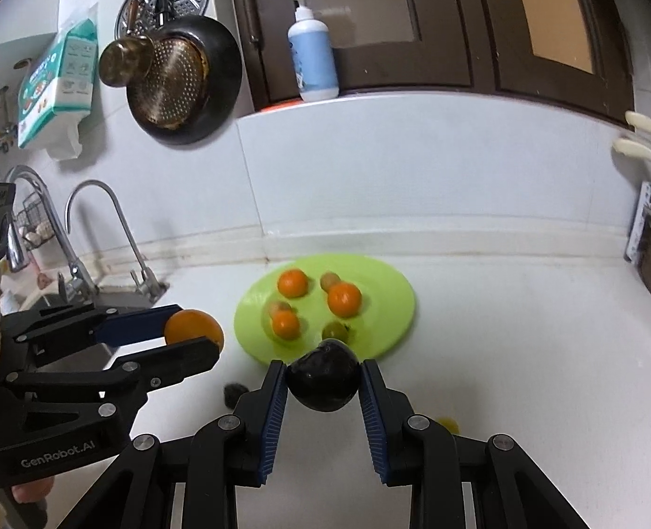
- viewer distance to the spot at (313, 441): 21.1 cm.
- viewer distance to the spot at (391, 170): 39.9 cm.
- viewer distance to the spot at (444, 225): 41.8 cm.
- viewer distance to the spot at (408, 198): 41.5 cm.
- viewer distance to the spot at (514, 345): 25.8 cm.
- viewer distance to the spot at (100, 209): 52.2 cm.
